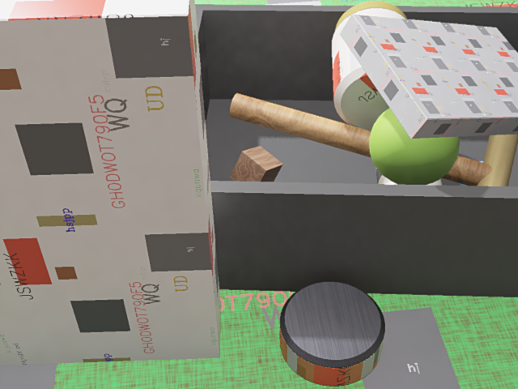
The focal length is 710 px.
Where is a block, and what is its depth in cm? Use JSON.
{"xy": [256, 166], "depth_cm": 62.4}
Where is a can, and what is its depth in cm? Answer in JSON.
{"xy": [331, 333], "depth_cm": 56.1}
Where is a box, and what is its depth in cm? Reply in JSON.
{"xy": [439, 74], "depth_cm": 59.4}
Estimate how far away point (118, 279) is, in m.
0.516
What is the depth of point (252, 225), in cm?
58.2
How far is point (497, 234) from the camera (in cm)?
57.5
